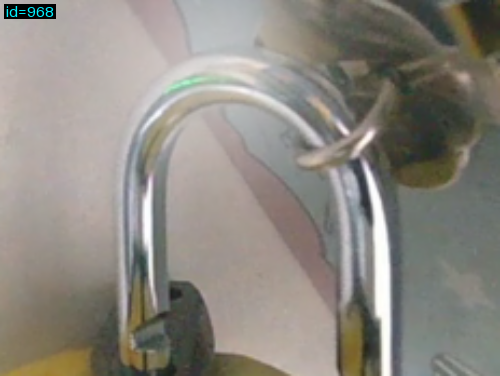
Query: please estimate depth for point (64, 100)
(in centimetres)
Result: 9.2
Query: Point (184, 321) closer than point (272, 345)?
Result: yes
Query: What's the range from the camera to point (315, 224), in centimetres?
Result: 10.0
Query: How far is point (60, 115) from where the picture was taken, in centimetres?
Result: 9.2
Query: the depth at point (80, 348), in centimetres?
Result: 9.7
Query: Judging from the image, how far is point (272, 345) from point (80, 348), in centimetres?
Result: 2.8
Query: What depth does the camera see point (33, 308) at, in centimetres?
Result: 9.4
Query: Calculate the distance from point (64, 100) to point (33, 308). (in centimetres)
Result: 2.7
